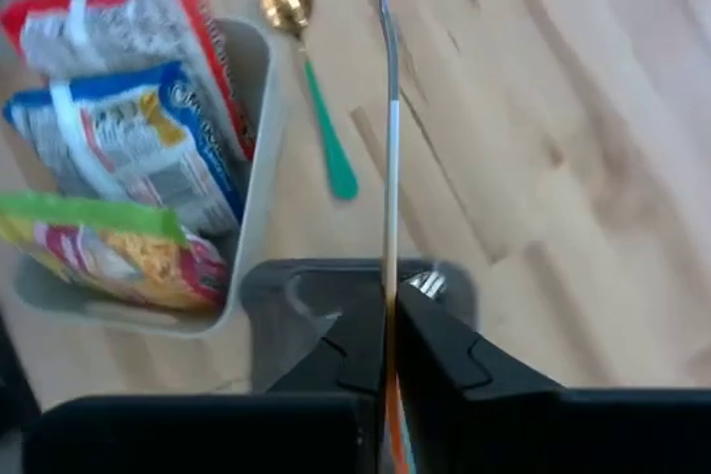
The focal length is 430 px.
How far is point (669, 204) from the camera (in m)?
0.325
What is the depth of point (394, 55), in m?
0.335
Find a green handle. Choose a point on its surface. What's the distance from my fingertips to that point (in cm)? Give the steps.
Where the fingertips would meet: at (397, 307), depth: about 10.9 cm
Green handle: at (341, 175), depth: about 33.3 cm
Ahead = object depth - fingertip depth = 33.3 - 10.9 = 22.4 cm
Right of the fingertips: about -2.2 cm
Down from the fingertips: about -6.3 cm
Distance = sqrt(ahead^2 + right^2 + down^2) = sqrt(22.4^2 + (-2.2)^2 + (-6.3)^2) = 23.4 cm
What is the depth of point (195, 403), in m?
0.036
